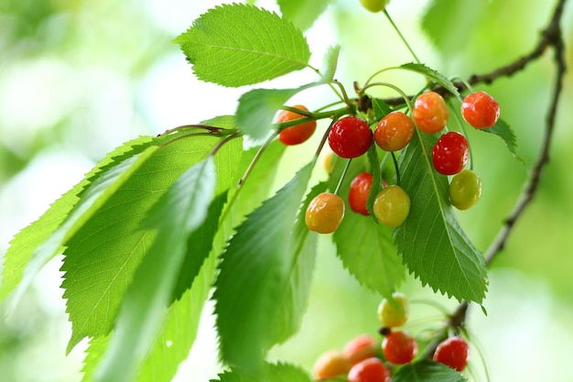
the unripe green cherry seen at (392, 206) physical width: 1.6 cm
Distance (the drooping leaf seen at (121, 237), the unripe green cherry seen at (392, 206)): 12.0 cm
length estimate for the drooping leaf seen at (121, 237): 10.8 cm
